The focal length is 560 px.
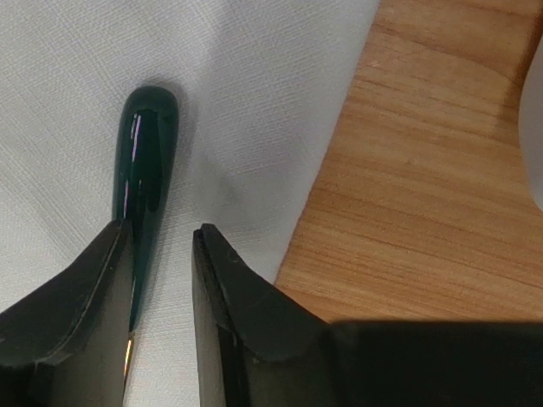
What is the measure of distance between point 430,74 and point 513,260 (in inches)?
2.46

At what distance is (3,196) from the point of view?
0.517ft

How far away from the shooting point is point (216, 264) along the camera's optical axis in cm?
11.0

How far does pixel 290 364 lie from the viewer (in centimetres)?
4.6

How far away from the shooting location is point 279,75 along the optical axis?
0.457 feet

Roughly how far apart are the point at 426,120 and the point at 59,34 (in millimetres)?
94

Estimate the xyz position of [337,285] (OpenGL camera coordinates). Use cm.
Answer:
(1.9, -2.4, -17.7)

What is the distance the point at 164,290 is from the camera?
17.8cm

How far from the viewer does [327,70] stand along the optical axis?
139mm

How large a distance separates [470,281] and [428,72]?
0.067 meters

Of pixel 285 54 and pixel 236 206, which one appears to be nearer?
pixel 285 54

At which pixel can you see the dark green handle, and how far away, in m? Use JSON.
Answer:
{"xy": [149, 138], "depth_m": 0.137}

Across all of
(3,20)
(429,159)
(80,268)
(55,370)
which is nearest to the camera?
(55,370)

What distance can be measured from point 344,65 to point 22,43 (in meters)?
0.081

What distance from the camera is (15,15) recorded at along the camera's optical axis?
128mm

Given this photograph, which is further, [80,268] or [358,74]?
[358,74]

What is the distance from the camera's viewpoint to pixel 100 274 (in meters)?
0.101

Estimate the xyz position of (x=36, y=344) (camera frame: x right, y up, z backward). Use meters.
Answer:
(-0.029, -0.018, -0.067)
